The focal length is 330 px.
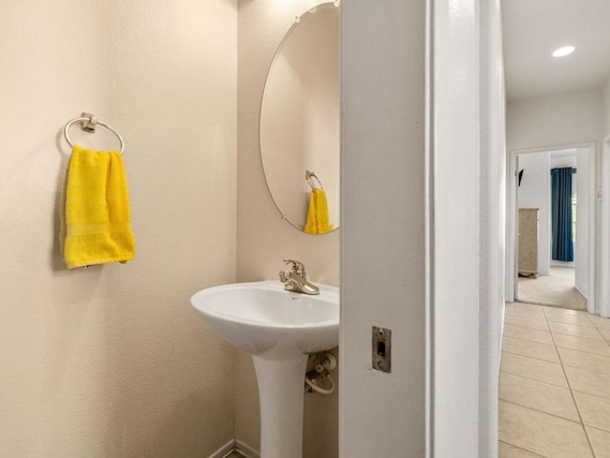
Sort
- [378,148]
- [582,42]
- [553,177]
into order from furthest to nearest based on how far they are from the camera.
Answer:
[553,177] → [582,42] → [378,148]

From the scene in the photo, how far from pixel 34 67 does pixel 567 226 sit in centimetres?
954

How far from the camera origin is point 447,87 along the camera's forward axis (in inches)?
18.3

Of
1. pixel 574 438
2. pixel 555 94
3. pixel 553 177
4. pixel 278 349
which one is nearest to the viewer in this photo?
pixel 278 349

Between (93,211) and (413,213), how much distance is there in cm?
110

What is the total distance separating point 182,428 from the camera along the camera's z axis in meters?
1.46

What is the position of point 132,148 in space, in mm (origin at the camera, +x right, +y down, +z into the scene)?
(-667, -311, 1303)

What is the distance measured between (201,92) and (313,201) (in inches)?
28.6

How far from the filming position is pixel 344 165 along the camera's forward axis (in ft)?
1.64

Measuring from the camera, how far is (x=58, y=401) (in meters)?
1.11

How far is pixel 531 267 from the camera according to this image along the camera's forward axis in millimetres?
6075

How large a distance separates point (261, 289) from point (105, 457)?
81 centimetres

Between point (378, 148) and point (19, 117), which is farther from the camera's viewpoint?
point (19, 117)

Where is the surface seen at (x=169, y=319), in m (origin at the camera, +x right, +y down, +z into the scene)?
(-0.58, 0.39, 1.44)

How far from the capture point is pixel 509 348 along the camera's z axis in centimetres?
274

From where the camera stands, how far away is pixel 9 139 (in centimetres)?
101

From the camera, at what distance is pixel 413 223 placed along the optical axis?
433 mm

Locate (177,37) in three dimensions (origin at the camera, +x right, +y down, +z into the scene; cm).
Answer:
(-55, -83, 145)

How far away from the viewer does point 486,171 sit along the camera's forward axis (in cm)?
73

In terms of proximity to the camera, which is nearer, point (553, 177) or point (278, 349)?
point (278, 349)

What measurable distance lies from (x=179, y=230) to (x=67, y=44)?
74 cm

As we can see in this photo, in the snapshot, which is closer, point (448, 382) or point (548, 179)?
point (448, 382)

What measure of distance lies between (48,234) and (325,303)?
944 mm
